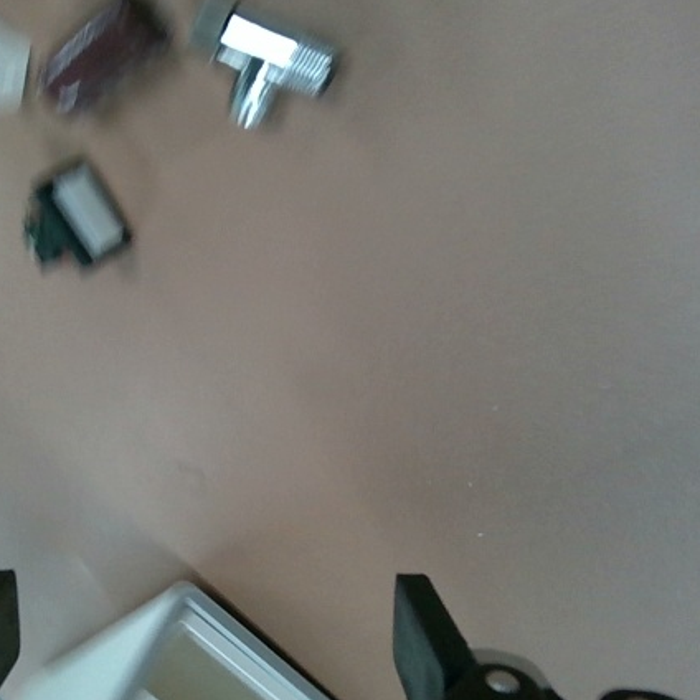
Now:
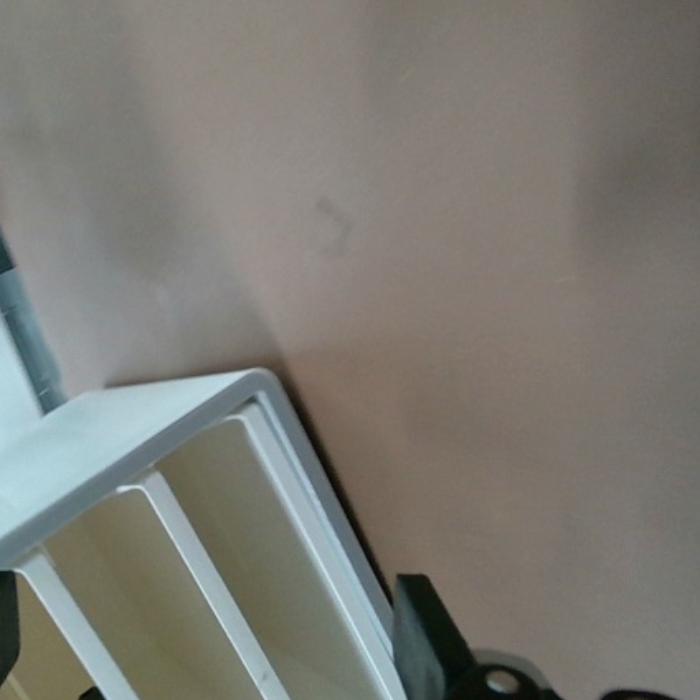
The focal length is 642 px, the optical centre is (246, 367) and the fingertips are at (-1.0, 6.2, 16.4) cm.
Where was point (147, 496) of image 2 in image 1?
out of view
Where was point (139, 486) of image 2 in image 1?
out of view
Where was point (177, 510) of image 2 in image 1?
out of view
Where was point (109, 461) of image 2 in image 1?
out of view
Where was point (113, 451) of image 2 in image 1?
[106, 694]
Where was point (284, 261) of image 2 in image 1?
[168, 506]
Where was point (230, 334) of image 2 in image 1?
[147, 568]
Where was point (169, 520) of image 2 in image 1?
out of view
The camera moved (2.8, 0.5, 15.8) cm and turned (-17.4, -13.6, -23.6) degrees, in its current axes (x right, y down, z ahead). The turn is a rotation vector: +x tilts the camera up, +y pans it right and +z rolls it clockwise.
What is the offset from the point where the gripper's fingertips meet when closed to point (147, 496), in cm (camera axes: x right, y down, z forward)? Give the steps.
In image 1: out of view, so can't triangulate
Estimated depth ~ 32.9 cm
Right of the camera = (x - centre x) * depth / focal length = (147 - 246) * 32.9 / 642 = -5.1 cm
Down from the camera = (y - centre y) * depth / focal length = (496 - 367) * 32.9 / 642 = 6.6 cm
Offset = (right, down, depth) - fingertips = (-5.1, 6.6, 32.9) - (-1.0, 6.2, 16.4) = (-4.1, 0.4, 16.5) cm
Would closing now pinch that exact spot? no
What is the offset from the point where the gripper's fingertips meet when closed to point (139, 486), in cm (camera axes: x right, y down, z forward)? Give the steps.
In image 1: out of view, so can't triangulate
Estimated depth ~ 32.2 cm
Right of the camera = (x - centre x) * depth / focal length = (139 - 246) * 32.2 / 642 = -5.4 cm
Down from the camera = (y - centre y) * depth / focal length = (486 - 367) * 32.2 / 642 = 6.0 cm
Offset = (right, down, depth) - fingertips = (-5.4, 6.0, 32.2) - (-1.0, 6.2, 16.4) = (-4.4, -0.2, 15.8) cm
Would closing now pinch that exact spot? no
